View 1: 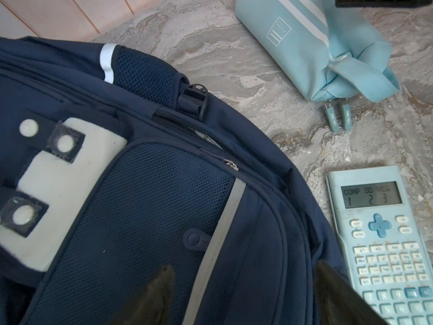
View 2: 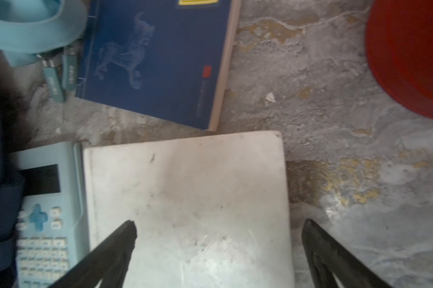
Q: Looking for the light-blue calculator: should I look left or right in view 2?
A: left
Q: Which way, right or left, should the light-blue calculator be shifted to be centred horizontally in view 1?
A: left
